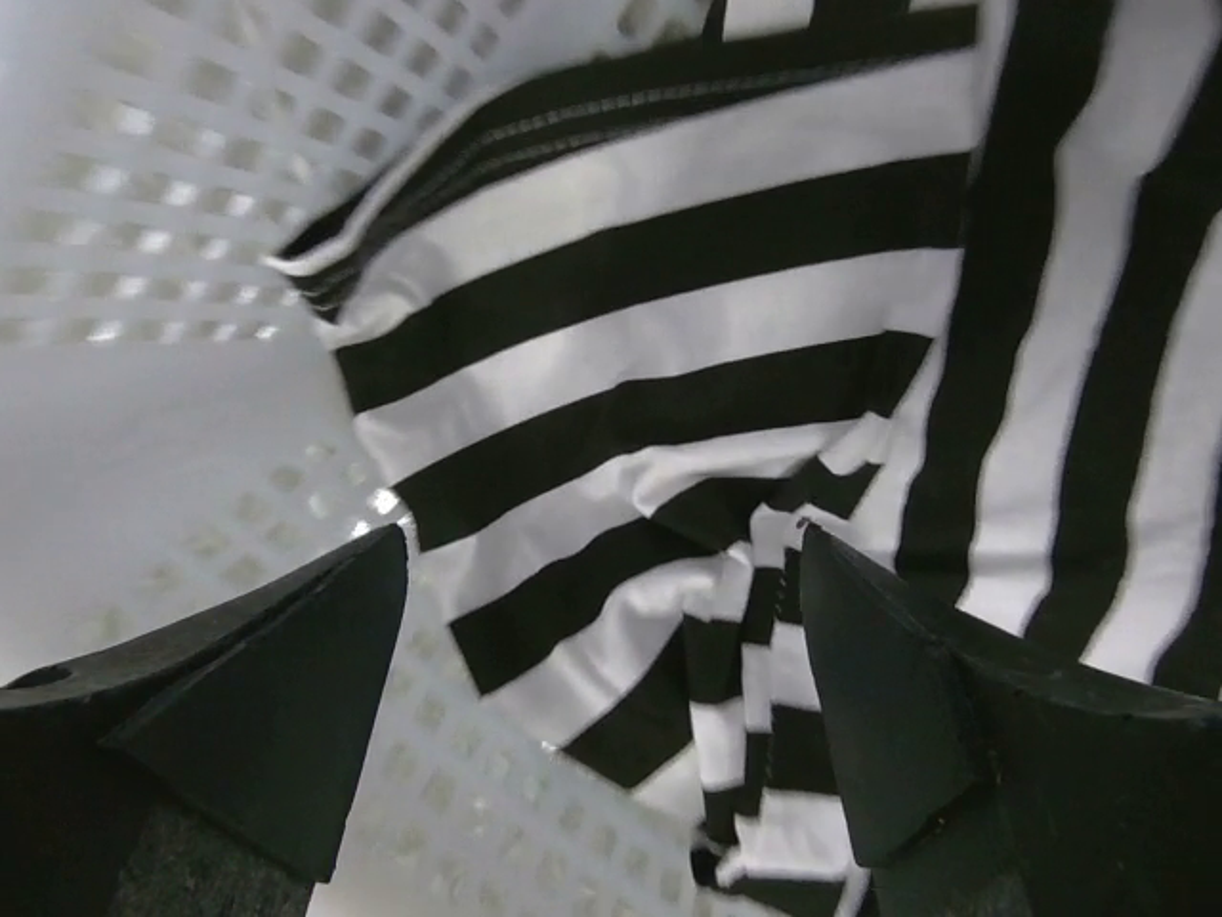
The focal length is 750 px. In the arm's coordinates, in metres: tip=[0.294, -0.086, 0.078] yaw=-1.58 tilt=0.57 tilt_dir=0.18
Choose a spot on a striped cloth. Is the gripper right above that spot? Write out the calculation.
Striped cloth: at (871, 281)
Where the gripper would land: (627, 475)
Offset right in the picture ≈ 0.058 m
Offset up in the picture ≈ 0.048 m
Picture right, in the arm's axes = (cos(yaw), sin(yaw)) = (cos(-1.58), sin(-1.58)) = (-0.009, -1.000)
Picture up, in the arm's axes = (-sin(yaw), cos(yaw)) = (1.000, -0.009)
Move = offset right × picture right + offset up × picture up = 0.058 × (-0.009, -1.000) + 0.048 × (1.000, -0.009) = (0.047, -0.058) m
Target = tip + move = (0.294, -0.086) + (0.047, -0.058) = (0.341, -0.144) m
Distance to move = √(0.047² + (-0.058)²) = 0.075 m
Lined up (within 0.02 m)? 0.075 ≥ 0.02, so no
